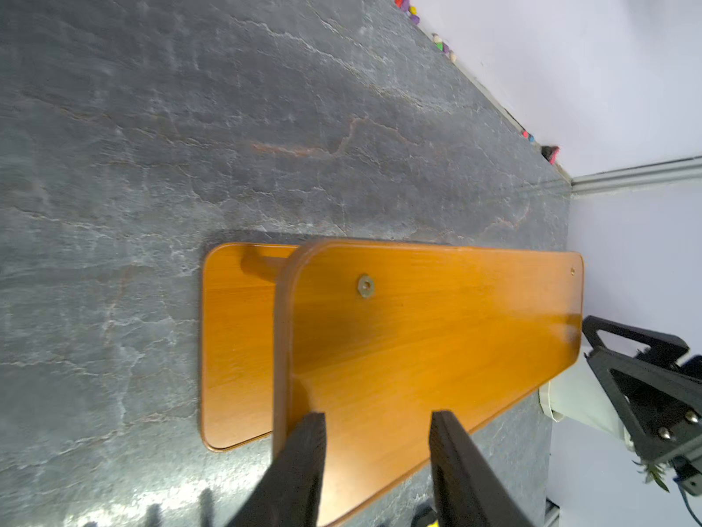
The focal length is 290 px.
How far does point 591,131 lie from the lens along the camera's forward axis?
1.656 feet

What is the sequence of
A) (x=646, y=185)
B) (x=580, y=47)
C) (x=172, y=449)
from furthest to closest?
(x=646, y=185), (x=580, y=47), (x=172, y=449)

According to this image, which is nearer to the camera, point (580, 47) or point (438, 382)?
point (438, 382)

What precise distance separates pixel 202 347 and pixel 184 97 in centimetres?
15.5

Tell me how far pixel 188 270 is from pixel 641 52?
55.5 centimetres

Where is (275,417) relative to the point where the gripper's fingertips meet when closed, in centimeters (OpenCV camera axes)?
(-3.1, -0.3, 0.1)

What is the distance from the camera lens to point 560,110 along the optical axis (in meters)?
0.466

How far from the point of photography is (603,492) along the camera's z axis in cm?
60.3

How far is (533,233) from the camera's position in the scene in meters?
0.522

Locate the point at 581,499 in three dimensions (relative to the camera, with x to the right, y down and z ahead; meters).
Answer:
(0.520, 0.499, 0.633)

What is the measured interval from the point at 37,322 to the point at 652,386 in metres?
0.398

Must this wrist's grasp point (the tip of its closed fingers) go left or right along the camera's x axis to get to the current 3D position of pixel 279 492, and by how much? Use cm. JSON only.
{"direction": "left", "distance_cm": 2.2}

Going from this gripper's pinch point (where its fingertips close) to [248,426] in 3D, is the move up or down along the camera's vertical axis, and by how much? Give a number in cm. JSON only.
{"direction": "down", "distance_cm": 6.4}

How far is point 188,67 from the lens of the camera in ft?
0.660

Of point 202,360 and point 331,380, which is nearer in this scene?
point 331,380

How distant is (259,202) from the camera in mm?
231

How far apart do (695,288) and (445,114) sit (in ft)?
2.001

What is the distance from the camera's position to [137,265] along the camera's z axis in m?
0.190

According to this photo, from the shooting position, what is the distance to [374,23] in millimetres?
291

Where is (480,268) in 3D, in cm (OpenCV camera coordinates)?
(7.1, 0.3, 15.6)

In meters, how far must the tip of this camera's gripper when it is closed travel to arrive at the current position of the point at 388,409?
0.025

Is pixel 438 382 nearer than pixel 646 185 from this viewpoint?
Yes

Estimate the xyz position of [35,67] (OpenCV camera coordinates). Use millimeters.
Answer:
(-161, -94, 163)

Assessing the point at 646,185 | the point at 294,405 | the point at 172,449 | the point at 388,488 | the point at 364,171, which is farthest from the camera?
the point at 646,185

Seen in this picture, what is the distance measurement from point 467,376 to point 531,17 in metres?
0.401

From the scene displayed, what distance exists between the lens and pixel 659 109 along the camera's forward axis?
426 millimetres

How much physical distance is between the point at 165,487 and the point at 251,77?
0.269m
